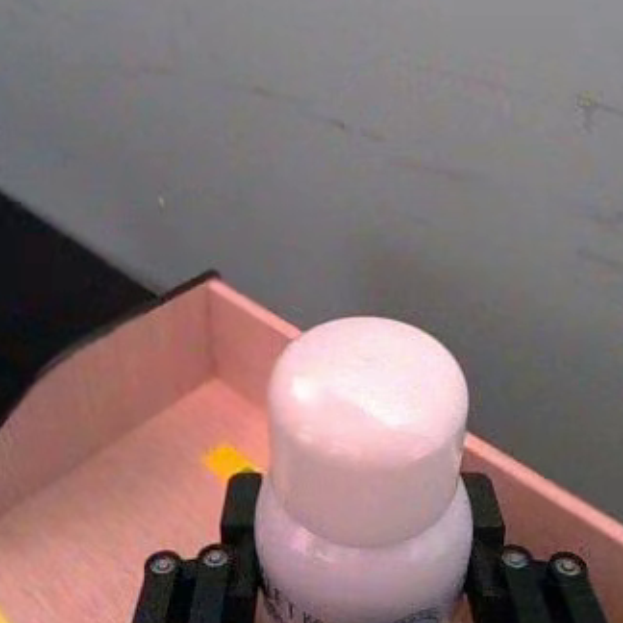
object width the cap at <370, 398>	32mm
